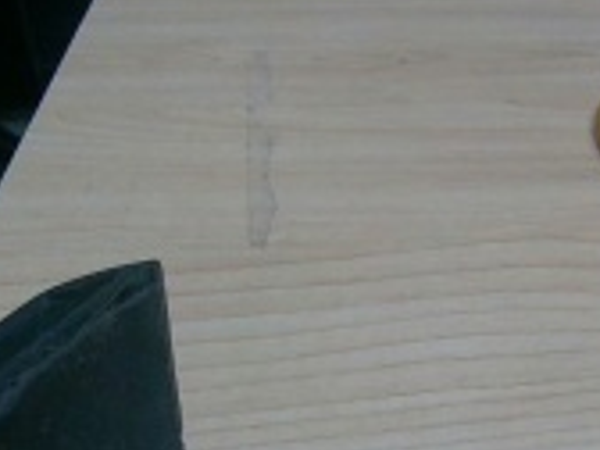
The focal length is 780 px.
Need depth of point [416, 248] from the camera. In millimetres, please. Somewhere near 234 millimetres.
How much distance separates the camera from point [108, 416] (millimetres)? 80 millimetres or so.
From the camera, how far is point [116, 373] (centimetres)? It's roughly 8.1 centimetres from the lens.
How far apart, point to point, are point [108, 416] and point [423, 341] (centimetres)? Around 13.1 centimetres, point to point.
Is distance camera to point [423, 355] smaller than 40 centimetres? Yes
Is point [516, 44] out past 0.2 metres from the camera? Yes
